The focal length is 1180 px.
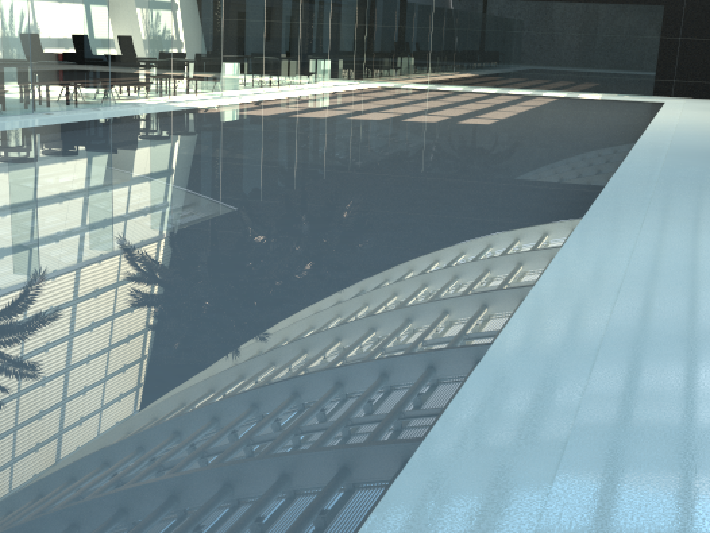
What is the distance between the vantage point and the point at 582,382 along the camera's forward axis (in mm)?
5562

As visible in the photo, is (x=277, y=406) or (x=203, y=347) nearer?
(x=277, y=406)

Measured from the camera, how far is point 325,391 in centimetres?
530

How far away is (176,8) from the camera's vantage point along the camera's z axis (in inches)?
1001

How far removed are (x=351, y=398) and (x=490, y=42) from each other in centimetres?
3479

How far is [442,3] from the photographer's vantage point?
128 feet

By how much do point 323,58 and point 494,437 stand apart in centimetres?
3166

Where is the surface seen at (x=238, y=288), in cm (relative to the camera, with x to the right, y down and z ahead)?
(-73, 14, 743)

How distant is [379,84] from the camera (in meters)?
39.3

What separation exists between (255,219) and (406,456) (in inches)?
235

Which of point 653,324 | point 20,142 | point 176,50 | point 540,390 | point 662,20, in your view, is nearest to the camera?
point 540,390

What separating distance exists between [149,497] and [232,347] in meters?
2.07

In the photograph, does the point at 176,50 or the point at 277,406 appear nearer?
the point at 277,406

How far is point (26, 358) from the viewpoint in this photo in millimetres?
5607

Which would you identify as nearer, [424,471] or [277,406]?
[424,471]

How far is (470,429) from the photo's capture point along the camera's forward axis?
4832 mm

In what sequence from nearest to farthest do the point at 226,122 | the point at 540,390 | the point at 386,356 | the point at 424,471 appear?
1. the point at 424,471
2. the point at 540,390
3. the point at 386,356
4. the point at 226,122

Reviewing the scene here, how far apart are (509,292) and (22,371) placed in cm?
345

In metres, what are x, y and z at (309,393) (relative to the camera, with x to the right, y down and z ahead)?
(-0.20, 0.57, 5.27)

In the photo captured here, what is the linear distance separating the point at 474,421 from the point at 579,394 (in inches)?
26.2

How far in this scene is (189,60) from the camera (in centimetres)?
2629

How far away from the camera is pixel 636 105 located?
109 feet

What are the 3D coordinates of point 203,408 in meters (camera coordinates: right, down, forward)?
(-0.65, 0.60, 4.97)
